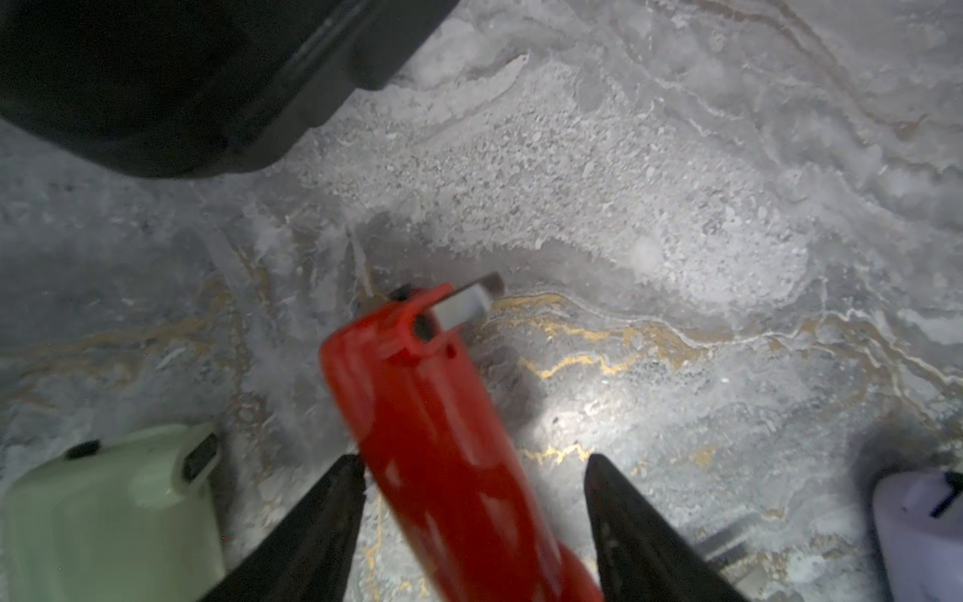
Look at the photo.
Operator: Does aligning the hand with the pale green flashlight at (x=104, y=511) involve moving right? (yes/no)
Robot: no
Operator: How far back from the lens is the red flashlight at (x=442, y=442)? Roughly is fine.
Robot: around 3 inches
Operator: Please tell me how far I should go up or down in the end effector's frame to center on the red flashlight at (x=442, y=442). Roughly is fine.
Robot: up: 1 inch
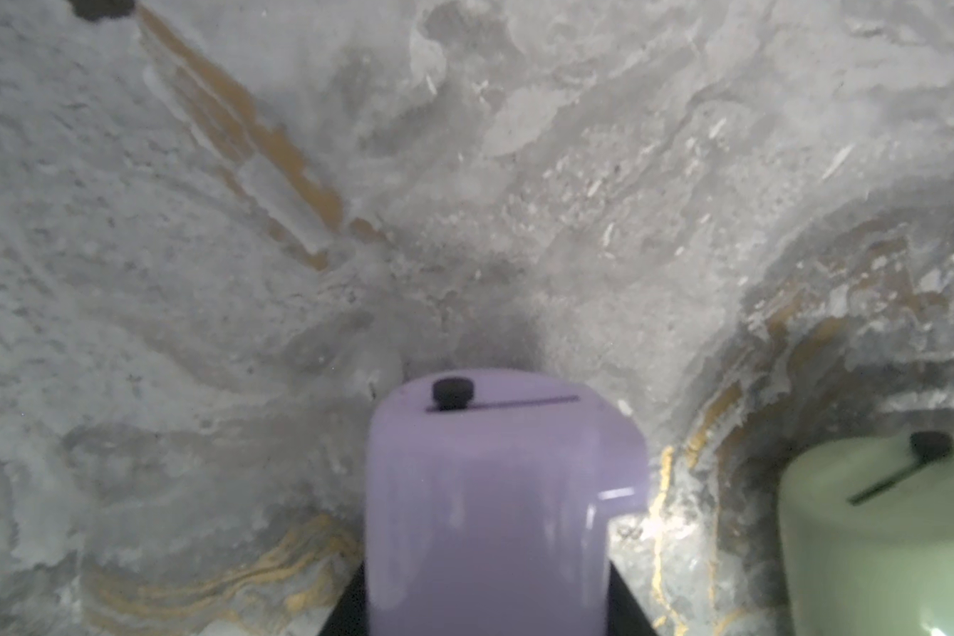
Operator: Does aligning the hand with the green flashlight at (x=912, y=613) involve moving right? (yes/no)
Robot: yes
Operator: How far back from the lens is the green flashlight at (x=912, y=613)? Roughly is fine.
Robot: around 3 inches
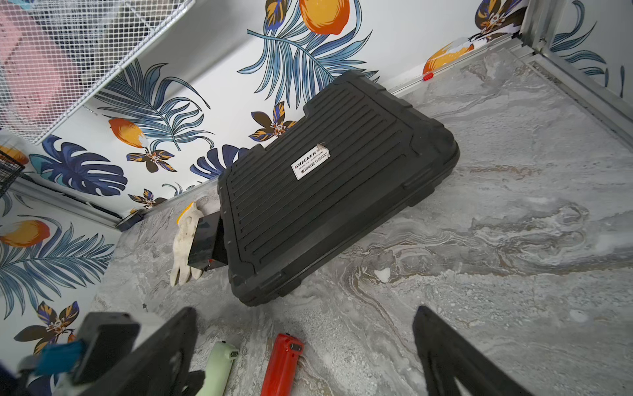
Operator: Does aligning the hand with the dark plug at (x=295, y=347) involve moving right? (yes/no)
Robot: no
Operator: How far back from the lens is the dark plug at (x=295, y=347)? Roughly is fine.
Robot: around 12 inches
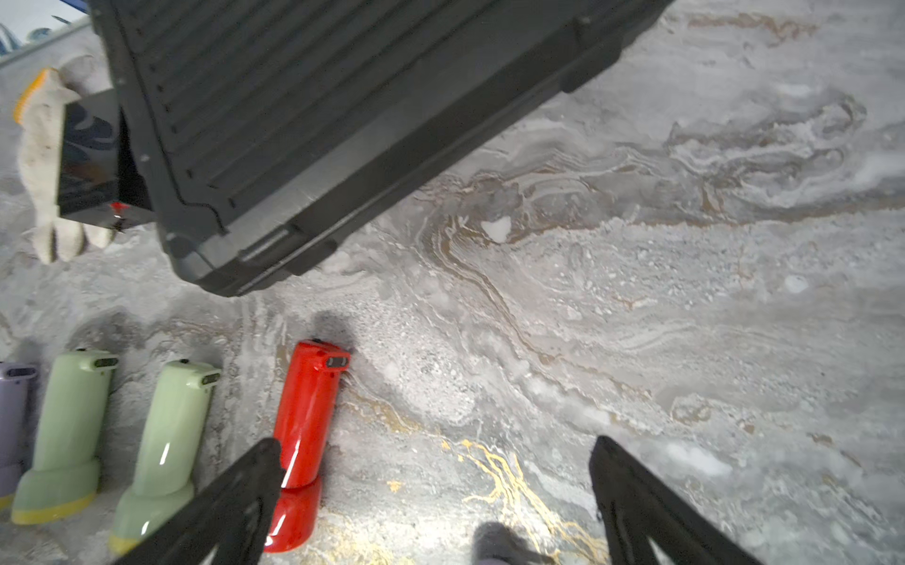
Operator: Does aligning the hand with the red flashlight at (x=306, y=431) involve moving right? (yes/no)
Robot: no
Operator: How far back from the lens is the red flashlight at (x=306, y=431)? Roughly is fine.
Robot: around 8 inches
